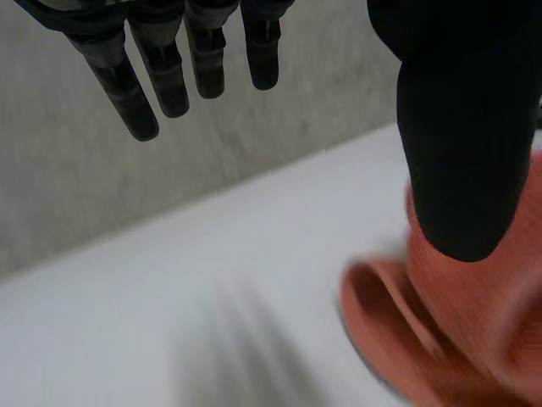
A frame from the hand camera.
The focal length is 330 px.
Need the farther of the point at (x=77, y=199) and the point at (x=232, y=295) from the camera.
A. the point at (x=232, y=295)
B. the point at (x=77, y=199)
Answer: B.
